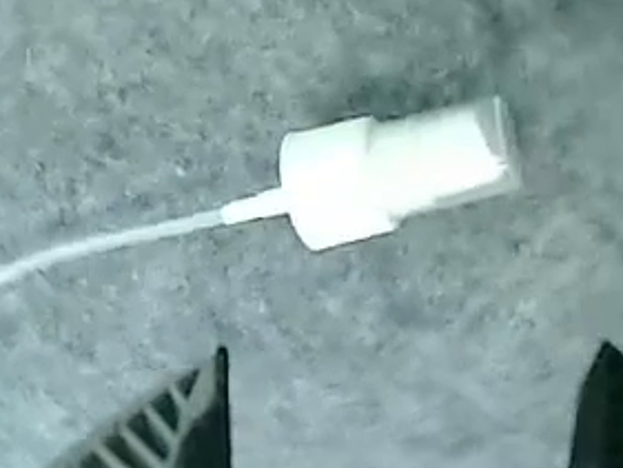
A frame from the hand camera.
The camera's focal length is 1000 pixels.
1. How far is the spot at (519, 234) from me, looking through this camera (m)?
0.189
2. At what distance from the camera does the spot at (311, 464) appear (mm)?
214
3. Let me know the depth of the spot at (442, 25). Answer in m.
0.187
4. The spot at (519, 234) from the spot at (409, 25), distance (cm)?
4.4
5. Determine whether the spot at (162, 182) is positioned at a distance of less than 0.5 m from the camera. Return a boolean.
True
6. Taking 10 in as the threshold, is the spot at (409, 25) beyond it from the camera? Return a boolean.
False
